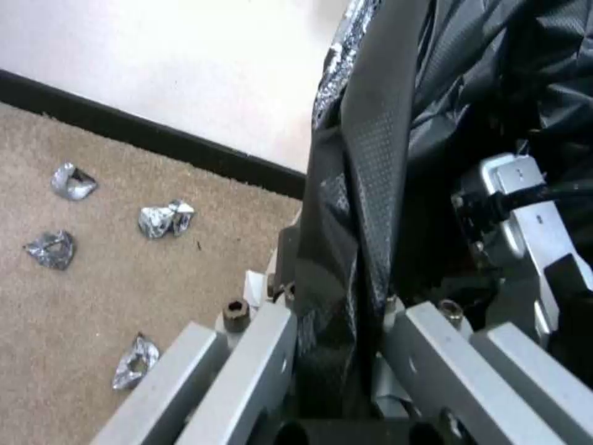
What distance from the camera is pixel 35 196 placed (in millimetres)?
487

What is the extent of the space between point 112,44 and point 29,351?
364 millimetres

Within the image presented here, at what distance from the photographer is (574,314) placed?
129mm

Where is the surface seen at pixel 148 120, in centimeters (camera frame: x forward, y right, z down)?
(57.4, -28.0, -15.0)

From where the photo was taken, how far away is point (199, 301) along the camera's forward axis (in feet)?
1.626

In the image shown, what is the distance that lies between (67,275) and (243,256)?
0.271 m

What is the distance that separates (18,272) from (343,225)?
0.533 metres

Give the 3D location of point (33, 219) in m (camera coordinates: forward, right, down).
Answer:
(0.469, -0.411, -0.007)

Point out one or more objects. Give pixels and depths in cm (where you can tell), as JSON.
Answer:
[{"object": "black film", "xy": [346, 247]}, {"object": "trash bin", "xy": [252, 288], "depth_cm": 53.3}]

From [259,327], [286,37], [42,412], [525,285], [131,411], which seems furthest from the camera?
[286,37]

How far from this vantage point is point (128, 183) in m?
0.554

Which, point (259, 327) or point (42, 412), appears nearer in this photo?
point (259, 327)

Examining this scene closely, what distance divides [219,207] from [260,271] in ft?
0.424

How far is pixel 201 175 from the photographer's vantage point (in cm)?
61.6

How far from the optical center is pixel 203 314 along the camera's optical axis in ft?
1.606

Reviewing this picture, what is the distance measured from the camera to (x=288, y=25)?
464 millimetres

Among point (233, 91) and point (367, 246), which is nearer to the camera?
point (367, 246)

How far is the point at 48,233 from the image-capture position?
0.465 metres
